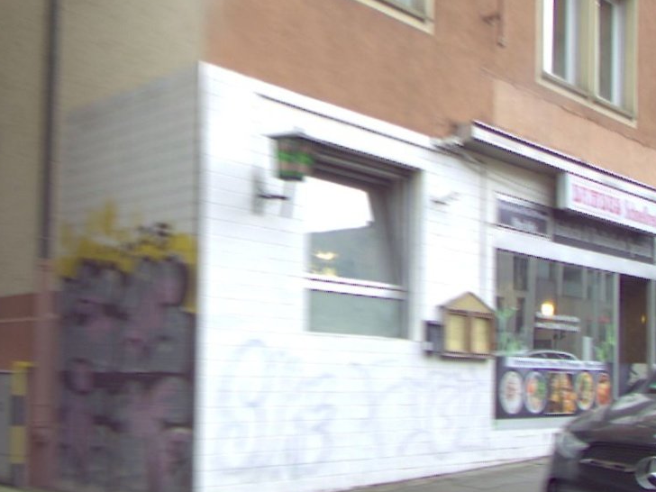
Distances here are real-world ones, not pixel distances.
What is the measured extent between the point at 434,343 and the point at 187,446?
10.8 ft

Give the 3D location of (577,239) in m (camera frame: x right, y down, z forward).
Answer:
(3.06, -0.04, 12.10)

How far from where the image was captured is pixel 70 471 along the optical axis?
8.03m

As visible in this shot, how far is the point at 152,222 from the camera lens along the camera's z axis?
755 cm

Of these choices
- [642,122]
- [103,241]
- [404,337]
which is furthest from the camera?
[642,122]

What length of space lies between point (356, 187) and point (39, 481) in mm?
4618

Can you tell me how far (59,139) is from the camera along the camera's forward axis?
28.3ft

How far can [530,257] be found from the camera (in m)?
11.7

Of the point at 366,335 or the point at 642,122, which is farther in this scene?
the point at 642,122

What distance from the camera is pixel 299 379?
26.0 ft

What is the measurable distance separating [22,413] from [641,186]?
880 cm

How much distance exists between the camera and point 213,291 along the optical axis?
7.21m

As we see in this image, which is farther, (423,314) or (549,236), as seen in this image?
(549,236)

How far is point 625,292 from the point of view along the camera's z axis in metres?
14.2

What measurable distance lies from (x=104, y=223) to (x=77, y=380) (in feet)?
4.68

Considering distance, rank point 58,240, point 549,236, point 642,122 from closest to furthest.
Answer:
point 58,240
point 549,236
point 642,122

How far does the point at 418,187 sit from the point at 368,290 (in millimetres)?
1265

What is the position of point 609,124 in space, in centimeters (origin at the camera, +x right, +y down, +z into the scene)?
(365, -151, 1303)

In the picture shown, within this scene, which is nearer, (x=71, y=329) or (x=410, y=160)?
(x=71, y=329)

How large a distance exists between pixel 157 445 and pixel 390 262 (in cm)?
353

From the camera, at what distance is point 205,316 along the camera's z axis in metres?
7.05

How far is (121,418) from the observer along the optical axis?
7.54 m

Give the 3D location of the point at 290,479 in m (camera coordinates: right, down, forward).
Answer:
(-0.33, 1.96, 7.72)
